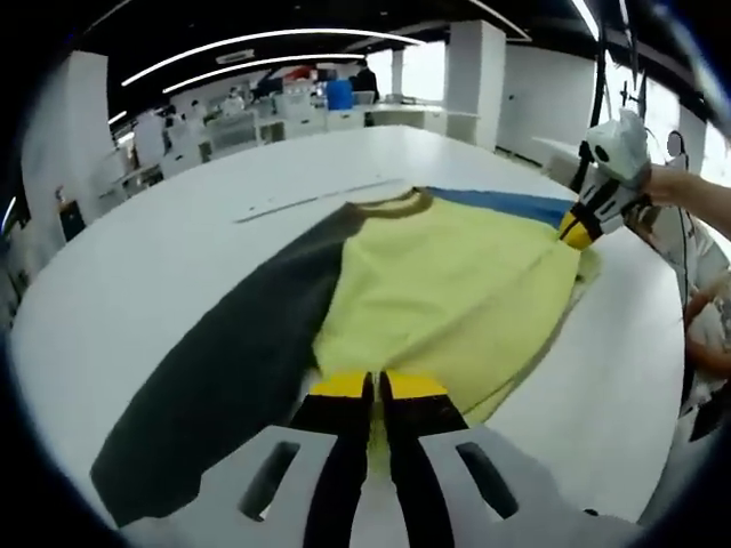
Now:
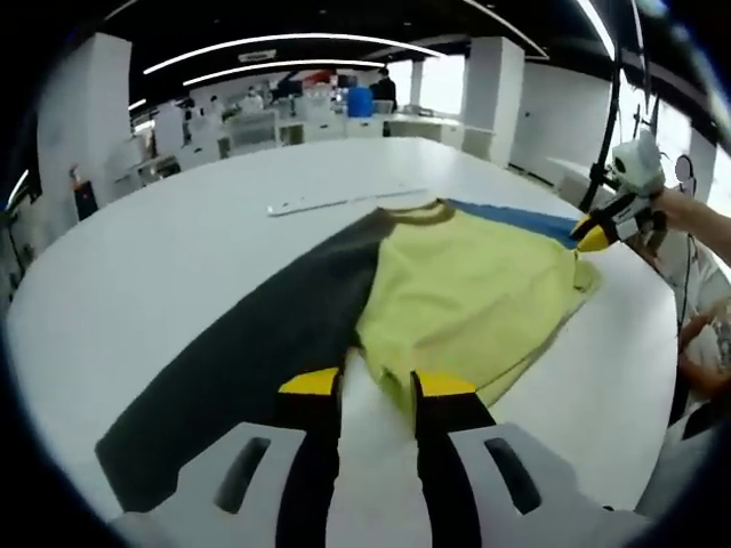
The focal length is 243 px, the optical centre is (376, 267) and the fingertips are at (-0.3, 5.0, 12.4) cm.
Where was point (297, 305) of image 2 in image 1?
[256, 318]
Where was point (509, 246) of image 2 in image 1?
[495, 234]
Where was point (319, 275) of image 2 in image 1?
[279, 283]
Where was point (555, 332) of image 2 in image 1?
[557, 331]
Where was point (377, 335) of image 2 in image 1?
[338, 351]
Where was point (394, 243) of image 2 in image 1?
[360, 242]
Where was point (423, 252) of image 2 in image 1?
[394, 249]
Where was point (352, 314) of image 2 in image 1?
[312, 327]
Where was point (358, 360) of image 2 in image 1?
[318, 380]
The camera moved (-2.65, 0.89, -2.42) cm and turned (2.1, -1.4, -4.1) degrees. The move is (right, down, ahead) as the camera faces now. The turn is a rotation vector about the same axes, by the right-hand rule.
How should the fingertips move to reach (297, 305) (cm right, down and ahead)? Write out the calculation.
In image 1: (256, 318)
Lens distortion: too large to triangulate
Estimated depth: about 20.4 cm
Right of the camera: about -6.9 cm
Down from the camera: about 3.3 cm
Offset = (right, down, depth) - fingertips = (-6.9, 3.3, 20.4) - (-0.3, 5.0, 12.4) = (-6.6, -1.7, 8.0) cm
Between the fingers? no
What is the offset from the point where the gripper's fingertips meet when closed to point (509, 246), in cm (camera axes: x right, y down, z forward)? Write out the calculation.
In image 1: (495, 234)
Lens distortion: too large to triangulate
Estimated depth: about 30.0 cm
Right of the camera: about 18.6 cm
Down from the camera: about -3.0 cm
Offset = (right, down, depth) - fingertips = (18.6, -3.0, 30.0) - (-0.3, 5.0, 12.4) = (18.9, -8.0, 17.6) cm
Between the fingers? no
